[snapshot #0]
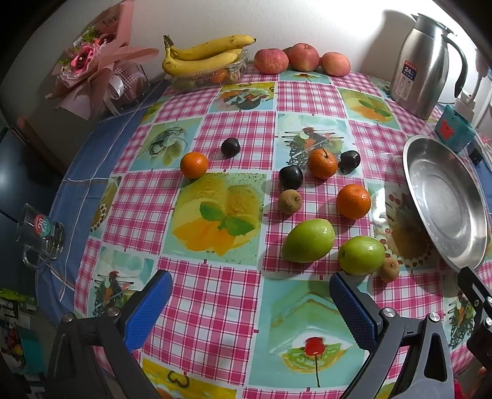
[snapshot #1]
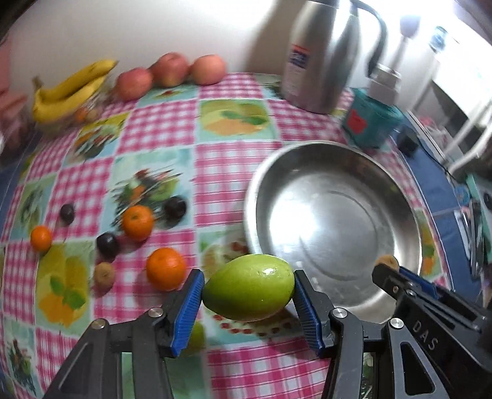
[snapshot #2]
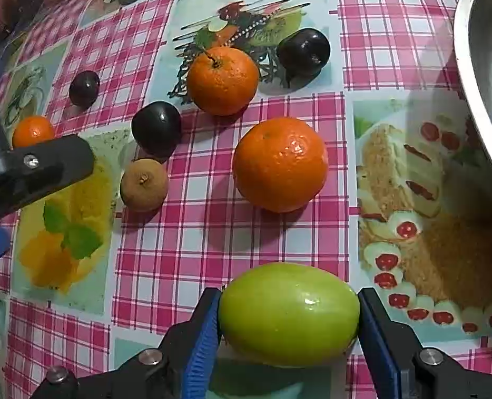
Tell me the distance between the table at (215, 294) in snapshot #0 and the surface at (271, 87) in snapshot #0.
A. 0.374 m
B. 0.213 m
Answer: A. 0.374 m
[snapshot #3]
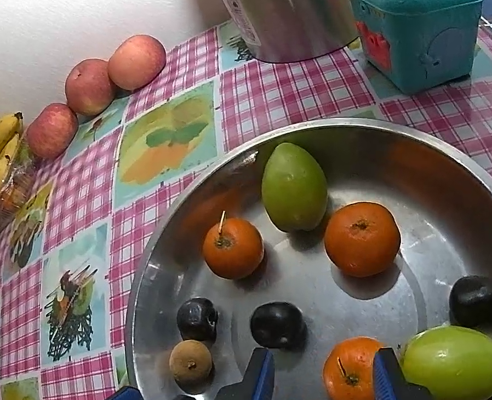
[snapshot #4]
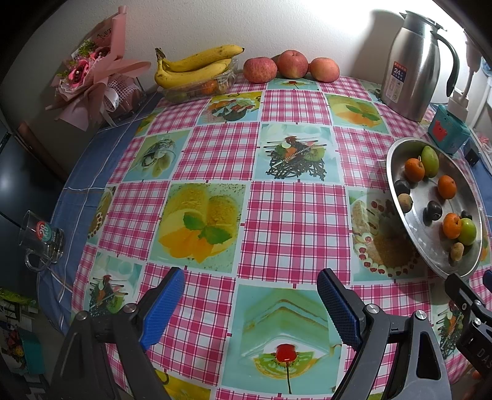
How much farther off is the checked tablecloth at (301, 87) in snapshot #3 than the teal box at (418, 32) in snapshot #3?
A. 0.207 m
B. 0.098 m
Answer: B. 0.098 m
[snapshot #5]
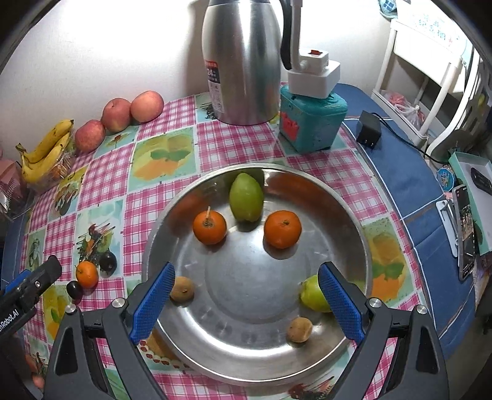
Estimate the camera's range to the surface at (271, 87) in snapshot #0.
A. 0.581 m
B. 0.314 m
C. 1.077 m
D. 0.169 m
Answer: B. 0.314 m
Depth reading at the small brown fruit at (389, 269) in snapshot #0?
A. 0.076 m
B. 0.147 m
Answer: B. 0.147 m
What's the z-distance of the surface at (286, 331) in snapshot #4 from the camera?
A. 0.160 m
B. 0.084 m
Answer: A. 0.160 m
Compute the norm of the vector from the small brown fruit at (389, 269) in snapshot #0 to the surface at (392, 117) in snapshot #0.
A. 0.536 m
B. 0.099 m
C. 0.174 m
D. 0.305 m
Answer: D. 0.305 m
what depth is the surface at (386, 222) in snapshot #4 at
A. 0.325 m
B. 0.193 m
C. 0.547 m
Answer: B. 0.193 m
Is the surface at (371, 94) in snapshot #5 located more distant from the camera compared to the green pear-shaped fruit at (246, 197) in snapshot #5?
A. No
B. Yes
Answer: B. Yes
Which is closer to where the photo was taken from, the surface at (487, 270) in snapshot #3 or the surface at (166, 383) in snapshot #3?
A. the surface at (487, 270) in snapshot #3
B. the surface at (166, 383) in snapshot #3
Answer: A. the surface at (487, 270) in snapshot #3
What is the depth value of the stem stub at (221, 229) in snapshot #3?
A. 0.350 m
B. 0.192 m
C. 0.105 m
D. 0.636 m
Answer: B. 0.192 m
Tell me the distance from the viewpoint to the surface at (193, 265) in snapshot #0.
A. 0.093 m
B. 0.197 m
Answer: B. 0.197 m
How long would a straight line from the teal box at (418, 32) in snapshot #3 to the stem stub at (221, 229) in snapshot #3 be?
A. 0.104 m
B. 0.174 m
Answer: B. 0.174 m
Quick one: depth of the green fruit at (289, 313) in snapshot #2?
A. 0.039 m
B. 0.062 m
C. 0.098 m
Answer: C. 0.098 m
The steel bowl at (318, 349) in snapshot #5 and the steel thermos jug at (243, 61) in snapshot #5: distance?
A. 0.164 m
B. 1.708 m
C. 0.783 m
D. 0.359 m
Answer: D. 0.359 m
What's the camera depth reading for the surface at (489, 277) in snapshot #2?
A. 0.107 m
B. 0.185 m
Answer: A. 0.107 m
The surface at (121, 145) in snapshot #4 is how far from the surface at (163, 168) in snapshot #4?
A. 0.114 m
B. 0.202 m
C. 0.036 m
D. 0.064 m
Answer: B. 0.202 m
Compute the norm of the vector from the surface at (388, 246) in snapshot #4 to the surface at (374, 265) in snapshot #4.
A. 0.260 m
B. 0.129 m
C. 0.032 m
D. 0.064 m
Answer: C. 0.032 m
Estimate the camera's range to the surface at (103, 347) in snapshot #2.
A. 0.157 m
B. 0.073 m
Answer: A. 0.157 m
